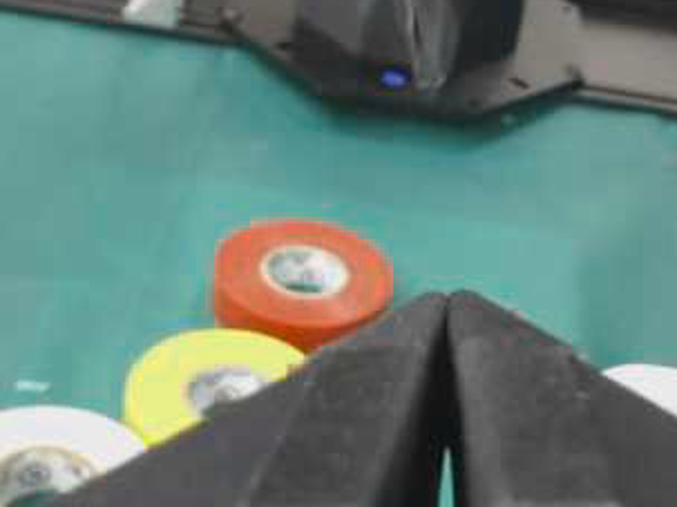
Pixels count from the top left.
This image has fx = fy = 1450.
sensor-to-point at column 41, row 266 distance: 63.2 cm
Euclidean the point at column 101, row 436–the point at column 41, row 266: 13.6 cm
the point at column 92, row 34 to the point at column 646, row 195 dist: 31.4 cm
